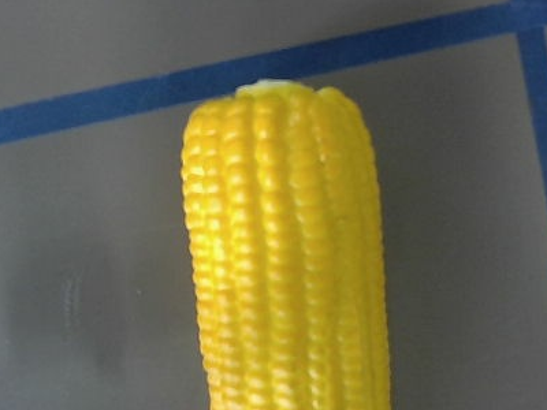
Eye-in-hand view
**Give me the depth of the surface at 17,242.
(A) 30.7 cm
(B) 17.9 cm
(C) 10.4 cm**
(B)

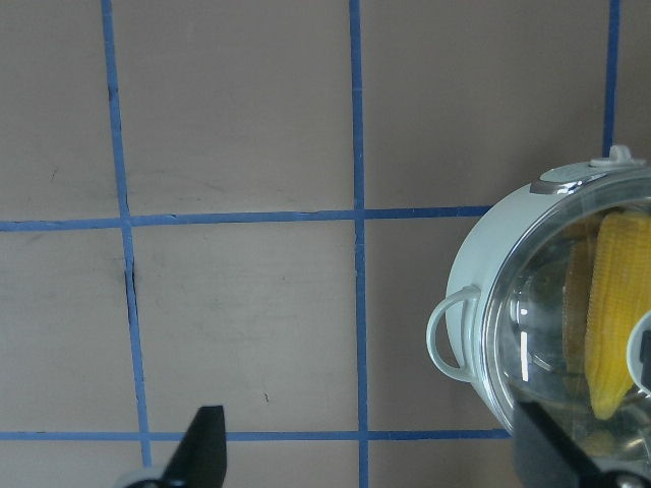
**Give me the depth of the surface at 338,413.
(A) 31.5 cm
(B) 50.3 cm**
(B)

